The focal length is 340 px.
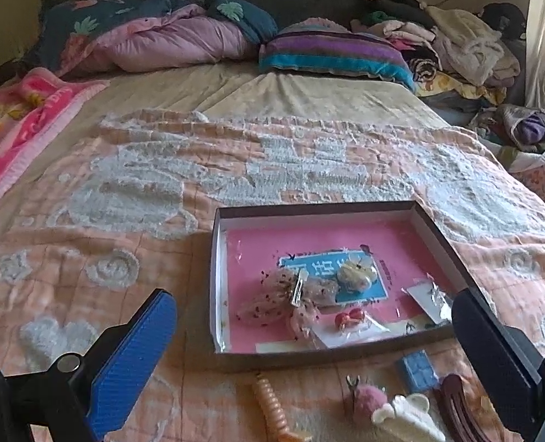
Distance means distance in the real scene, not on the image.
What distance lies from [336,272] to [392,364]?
0.138 m

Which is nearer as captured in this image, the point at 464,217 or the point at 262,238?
the point at 262,238

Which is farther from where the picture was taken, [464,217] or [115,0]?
[115,0]

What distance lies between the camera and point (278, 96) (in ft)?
3.159

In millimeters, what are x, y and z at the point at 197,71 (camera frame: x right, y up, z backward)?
(-300, 568, -1195)

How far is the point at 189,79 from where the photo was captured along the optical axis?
43.23 inches

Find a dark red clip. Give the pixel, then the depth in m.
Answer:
(464, 415), 0.260 m

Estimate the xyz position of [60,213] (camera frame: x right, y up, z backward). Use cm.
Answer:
(-35.4, 0.6, -48.4)

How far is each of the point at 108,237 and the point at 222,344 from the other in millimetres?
234

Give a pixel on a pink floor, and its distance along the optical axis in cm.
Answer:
(312, 235), 47.2 cm

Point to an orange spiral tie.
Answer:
(276, 414)

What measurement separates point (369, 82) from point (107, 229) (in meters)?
1.062

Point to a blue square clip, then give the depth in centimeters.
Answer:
(417,370), 28.8 centimeters

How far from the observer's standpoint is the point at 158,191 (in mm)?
531

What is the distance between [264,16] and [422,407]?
142.3 centimetres

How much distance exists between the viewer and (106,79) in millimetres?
1071

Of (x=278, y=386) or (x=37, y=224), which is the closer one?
(x=278, y=386)

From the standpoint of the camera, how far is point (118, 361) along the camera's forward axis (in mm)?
78

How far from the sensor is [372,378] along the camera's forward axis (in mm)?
304

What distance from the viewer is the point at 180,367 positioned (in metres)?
0.307

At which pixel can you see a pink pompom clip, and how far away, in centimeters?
[366, 400], 26.3 centimeters

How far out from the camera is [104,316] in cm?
34.4
